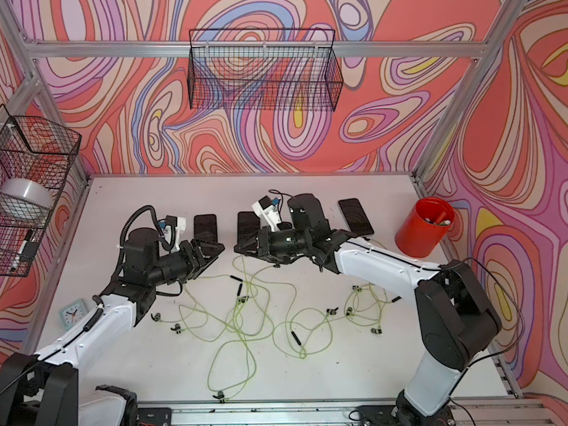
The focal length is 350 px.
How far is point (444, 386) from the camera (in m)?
0.561
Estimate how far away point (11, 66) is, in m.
0.877
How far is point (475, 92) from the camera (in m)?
0.987
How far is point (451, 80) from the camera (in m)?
0.992
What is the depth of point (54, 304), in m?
0.935
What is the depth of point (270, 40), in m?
0.923
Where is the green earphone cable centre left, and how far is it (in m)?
(228, 396), 0.796 m
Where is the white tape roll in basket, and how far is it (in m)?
(30, 190), 0.753 m
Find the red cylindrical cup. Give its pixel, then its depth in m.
(429, 219), 1.013 m
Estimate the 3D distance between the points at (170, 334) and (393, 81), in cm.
92.9
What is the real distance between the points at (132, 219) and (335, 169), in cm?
83.6
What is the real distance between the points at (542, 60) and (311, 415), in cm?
91.9
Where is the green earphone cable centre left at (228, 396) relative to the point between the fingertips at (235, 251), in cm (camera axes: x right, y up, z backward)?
-1.7, -32.3, 3.7
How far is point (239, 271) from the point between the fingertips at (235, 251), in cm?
16.1
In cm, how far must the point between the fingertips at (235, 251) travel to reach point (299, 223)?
18.3
